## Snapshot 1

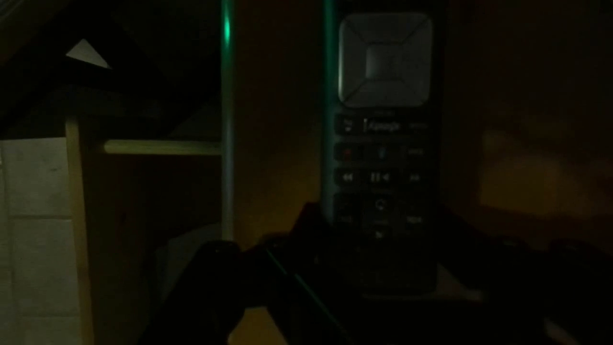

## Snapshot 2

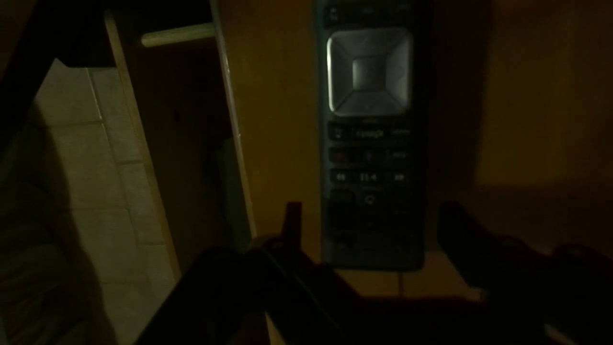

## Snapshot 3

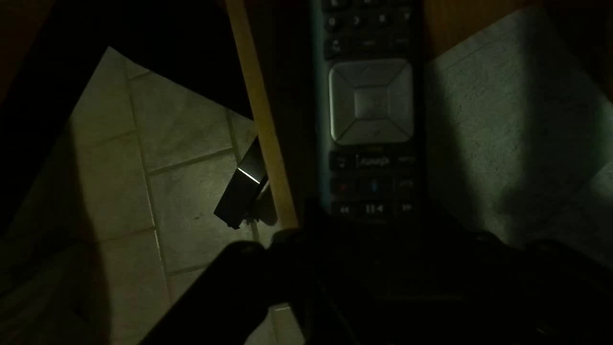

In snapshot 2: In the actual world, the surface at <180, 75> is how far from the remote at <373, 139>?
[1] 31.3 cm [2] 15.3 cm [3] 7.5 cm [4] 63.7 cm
1
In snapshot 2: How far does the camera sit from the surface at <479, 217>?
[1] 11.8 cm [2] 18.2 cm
2
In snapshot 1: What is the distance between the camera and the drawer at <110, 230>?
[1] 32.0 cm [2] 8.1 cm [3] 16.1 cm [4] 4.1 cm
1
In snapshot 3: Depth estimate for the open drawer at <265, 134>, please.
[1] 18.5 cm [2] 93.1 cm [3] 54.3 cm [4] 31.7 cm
1
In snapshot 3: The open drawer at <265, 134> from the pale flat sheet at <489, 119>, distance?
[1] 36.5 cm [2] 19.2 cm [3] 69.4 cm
2
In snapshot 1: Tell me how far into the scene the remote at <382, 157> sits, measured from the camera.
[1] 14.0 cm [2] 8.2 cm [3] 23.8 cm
1
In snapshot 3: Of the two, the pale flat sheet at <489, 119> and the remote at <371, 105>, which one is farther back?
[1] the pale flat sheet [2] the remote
1
